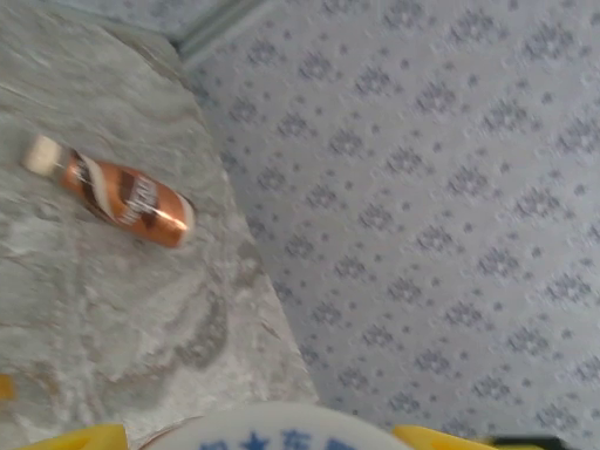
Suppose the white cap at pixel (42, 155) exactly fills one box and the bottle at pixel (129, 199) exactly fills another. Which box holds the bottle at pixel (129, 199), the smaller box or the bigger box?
the bigger box
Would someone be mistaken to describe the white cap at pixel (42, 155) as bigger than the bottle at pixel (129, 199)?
yes
